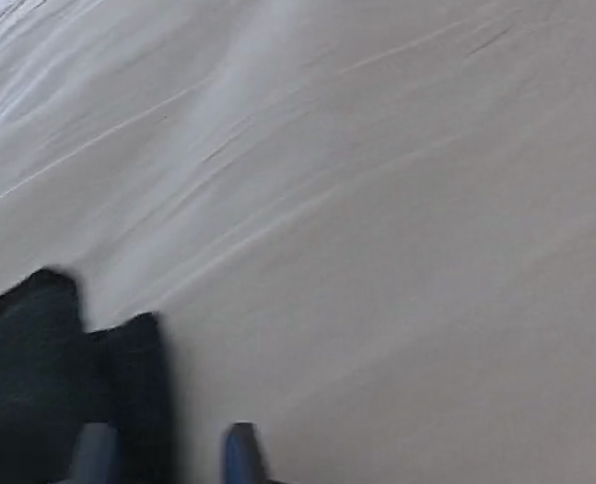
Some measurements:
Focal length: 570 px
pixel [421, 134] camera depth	20.6 cm
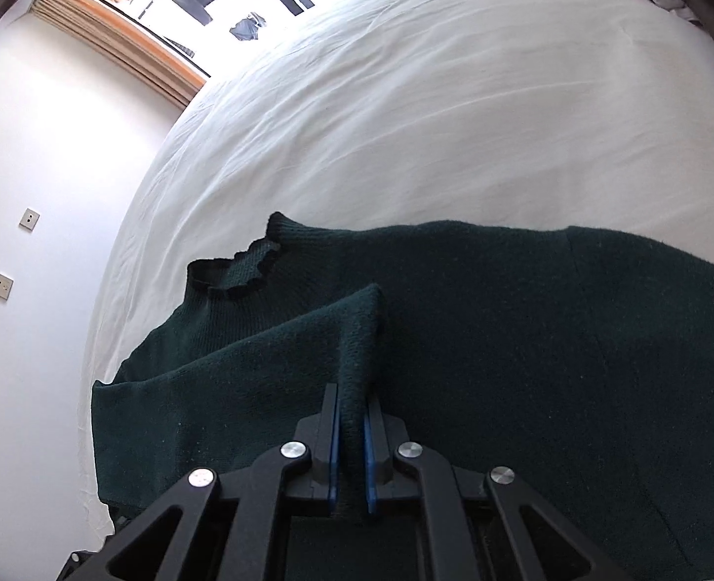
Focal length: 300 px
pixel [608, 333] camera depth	8.4 cm
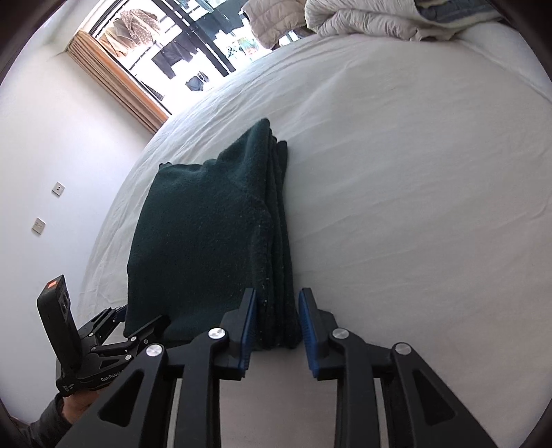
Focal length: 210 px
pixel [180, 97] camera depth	274.6 cm
